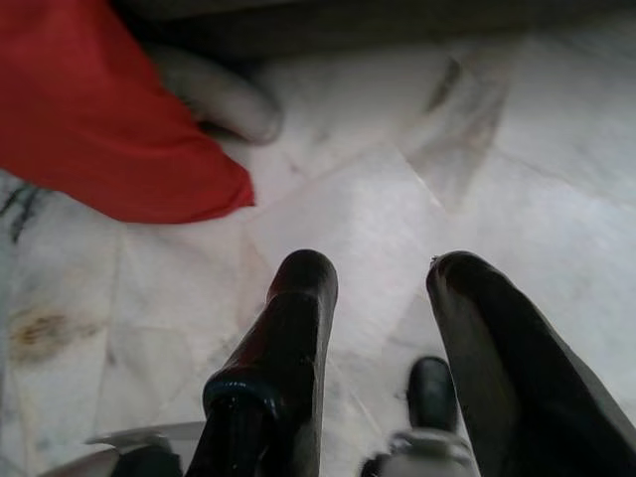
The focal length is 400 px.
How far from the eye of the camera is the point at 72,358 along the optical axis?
793 millimetres

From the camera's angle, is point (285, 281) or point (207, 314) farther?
point (207, 314)

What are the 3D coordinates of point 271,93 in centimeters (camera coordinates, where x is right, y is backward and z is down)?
(-8.7, -76.5, -27.1)

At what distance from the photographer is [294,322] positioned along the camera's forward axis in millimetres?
67

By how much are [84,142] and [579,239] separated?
26.16 inches

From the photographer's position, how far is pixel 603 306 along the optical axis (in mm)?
550

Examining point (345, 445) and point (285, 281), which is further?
point (345, 445)

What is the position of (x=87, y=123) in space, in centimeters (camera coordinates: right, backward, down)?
(-25.2, -43.9, -12.3)

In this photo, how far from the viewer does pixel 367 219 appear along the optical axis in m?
0.649

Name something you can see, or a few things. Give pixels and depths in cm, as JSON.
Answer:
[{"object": "pillow", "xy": [94, 119], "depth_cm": 43.7}]

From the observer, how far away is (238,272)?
70.2 centimetres

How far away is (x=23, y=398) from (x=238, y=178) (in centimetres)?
64.1

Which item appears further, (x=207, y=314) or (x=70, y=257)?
(x=70, y=257)

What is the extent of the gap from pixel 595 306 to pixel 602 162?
0.206m

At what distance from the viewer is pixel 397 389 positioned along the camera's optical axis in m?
0.606

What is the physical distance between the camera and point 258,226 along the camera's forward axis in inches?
27.62

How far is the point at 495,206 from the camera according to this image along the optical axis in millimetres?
602

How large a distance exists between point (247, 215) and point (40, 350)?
52.6cm
